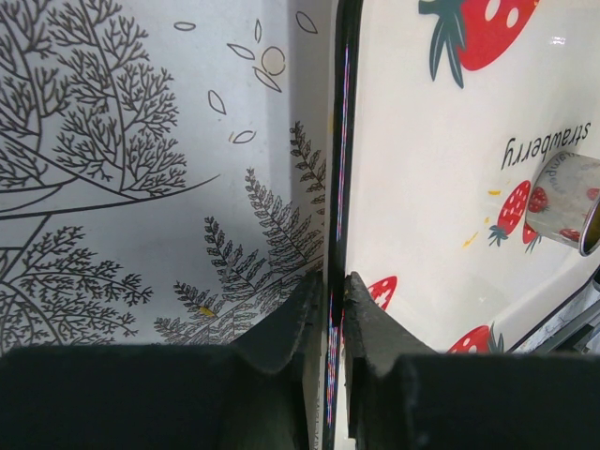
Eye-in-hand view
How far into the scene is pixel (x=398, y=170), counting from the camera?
5.9 in.
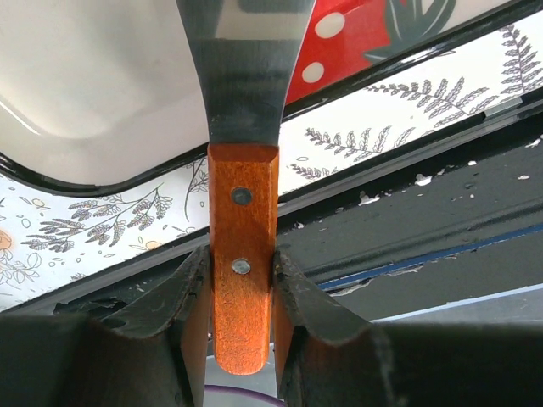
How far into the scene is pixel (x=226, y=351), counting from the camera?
6.2 in.
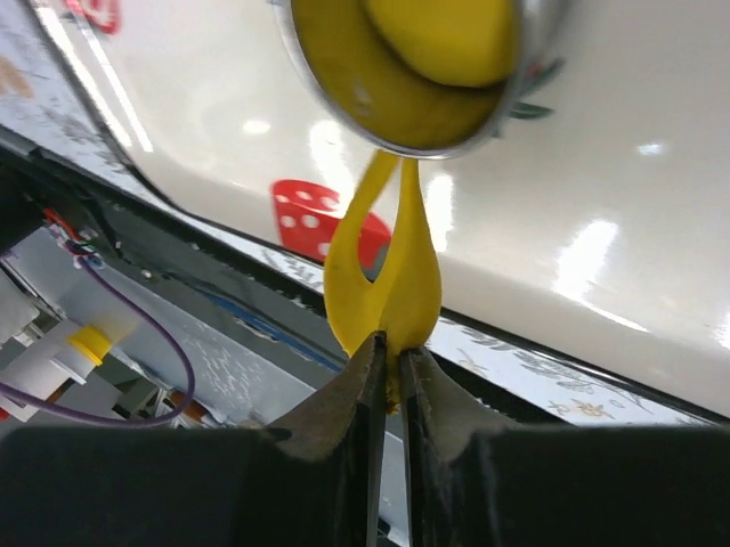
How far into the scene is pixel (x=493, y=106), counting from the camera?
4.5 in.
